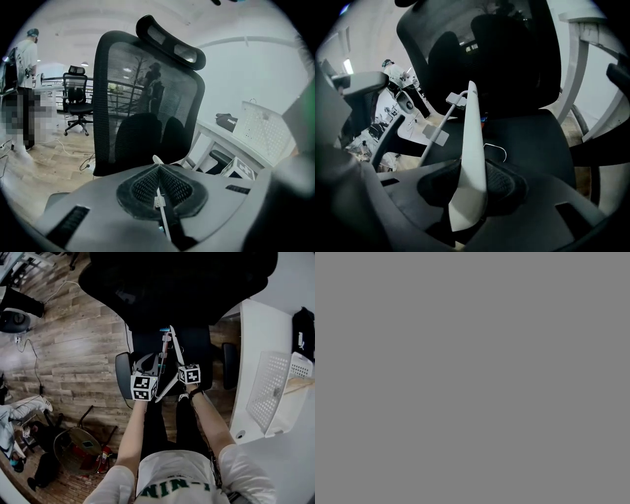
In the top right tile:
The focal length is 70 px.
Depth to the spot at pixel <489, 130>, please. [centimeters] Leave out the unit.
24.8
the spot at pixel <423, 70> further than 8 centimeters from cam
yes
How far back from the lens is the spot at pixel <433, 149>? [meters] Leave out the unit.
0.270
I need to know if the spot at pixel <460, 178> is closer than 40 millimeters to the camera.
no
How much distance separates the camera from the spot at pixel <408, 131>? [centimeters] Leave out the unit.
159.8
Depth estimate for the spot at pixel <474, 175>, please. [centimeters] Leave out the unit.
8.2
